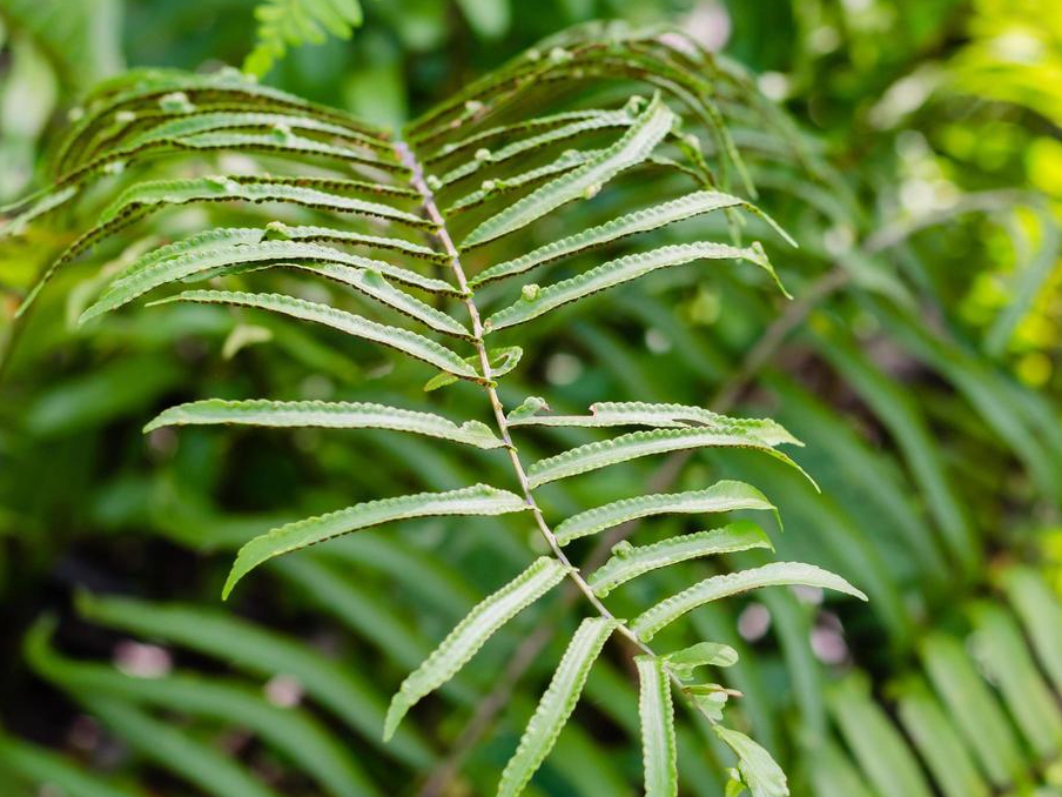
The spot at pixel x=323, y=15 is at a depth of 54.1 centimeters.
The central stem of frond at pixel x=492, y=392 is at a depth of 39.5 centimeters.
The narrow elongated leaflet at pixel x=230, y=260 is at a depth of 39.6 centimeters.
The green fern leaf at pixel x=324, y=420 is at a depth of 39.2 centimeters.
